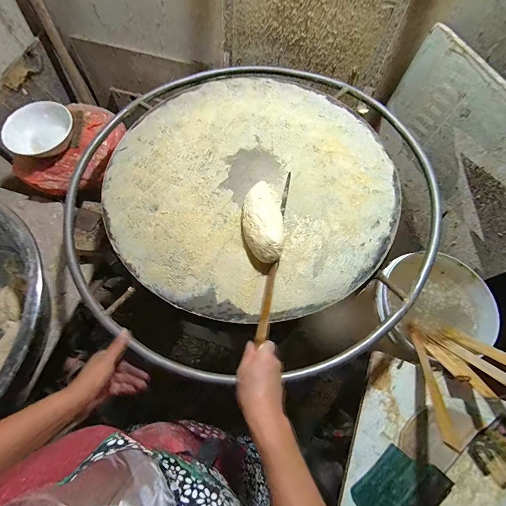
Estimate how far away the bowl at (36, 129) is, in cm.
78.2
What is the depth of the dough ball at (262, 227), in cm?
53.7
